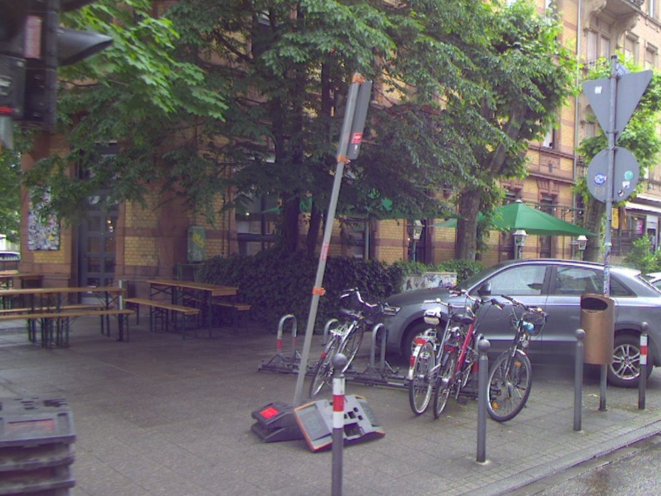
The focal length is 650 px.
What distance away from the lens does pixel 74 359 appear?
8.41 metres

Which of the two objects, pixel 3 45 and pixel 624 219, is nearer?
pixel 3 45

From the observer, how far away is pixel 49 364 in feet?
26.4

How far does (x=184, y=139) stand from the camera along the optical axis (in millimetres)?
12117

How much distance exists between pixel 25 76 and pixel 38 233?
12716 mm

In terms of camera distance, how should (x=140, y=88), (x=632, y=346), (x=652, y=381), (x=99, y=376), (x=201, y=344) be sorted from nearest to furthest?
(x=140, y=88) → (x=632, y=346) → (x=99, y=376) → (x=652, y=381) → (x=201, y=344)

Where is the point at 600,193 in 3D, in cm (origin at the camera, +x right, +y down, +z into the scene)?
(295, -57, 694)

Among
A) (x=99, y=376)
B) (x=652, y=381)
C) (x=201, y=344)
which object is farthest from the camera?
(x=201, y=344)

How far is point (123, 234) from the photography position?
47.6 ft

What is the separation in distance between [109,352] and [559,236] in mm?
19751

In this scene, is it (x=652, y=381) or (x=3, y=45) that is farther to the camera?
(x=652, y=381)

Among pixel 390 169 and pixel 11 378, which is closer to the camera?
pixel 11 378

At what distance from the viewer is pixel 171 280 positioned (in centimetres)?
1164

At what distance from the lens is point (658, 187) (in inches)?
1210

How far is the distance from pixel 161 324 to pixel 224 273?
4.75 ft

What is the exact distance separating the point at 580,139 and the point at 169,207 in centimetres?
1340

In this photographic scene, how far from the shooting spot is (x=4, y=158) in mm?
3176

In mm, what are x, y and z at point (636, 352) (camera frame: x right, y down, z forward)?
(3424, 1117, 7051)

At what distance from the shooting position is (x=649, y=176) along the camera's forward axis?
2991 centimetres

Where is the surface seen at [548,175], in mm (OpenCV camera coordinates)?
(8134, -2596, 23908)

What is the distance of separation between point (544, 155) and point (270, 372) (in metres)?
18.8

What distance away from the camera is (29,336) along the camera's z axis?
10.3 meters

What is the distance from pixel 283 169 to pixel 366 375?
379 centimetres
